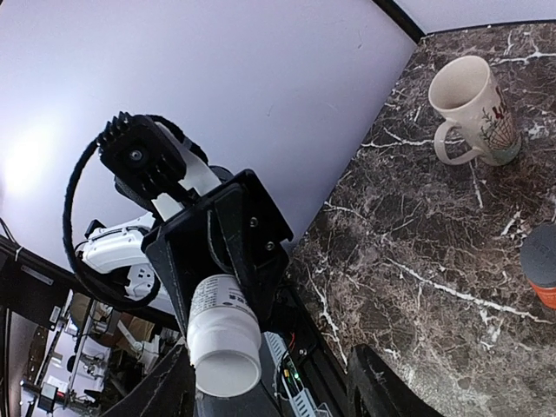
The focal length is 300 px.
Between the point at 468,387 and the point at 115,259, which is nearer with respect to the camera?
the point at 468,387

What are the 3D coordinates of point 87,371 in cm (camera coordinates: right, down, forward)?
(-222.5, 197.8, 278.2)

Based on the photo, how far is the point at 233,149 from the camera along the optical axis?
2.131ft

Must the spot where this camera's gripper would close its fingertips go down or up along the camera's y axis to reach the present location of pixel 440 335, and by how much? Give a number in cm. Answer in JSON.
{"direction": "down", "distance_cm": 10.9}

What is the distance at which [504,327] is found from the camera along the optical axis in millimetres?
245

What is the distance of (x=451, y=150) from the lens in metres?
0.424

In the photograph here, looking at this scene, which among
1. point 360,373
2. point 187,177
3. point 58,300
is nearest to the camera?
point 360,373

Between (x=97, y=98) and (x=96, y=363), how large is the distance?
3564mm

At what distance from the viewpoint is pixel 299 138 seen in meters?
0.679

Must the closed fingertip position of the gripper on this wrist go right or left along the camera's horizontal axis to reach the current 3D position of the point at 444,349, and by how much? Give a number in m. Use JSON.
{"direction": "right", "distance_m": 0.217}

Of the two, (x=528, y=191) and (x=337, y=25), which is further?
(x=337, y=25)

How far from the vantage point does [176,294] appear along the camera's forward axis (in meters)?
0.153

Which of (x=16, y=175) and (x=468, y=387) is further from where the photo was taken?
(x=16, y=175)

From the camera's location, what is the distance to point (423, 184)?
0.453 m

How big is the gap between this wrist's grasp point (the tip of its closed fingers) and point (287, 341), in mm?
505

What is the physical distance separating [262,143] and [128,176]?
522 mm

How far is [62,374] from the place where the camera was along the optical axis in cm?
253.7

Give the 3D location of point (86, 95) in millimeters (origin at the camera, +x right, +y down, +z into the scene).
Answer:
(-393, -244, 523)

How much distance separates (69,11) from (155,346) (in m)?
1.314

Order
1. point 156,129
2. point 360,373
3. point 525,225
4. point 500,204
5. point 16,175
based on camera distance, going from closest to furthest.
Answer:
point 360,373
point 156,129
point 525,225
point 500,204
point 16,175

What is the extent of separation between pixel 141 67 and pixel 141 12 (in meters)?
0.126

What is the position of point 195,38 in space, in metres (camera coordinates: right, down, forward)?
(-0.159, -0.362, 0.549)

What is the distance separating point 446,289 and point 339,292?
8.32 inches

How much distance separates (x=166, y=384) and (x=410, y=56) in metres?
0.875

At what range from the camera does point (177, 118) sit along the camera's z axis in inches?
23.47

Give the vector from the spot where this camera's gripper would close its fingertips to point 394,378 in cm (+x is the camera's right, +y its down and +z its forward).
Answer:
(3.4, -0.5, -2.6)

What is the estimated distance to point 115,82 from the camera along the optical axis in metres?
0.533
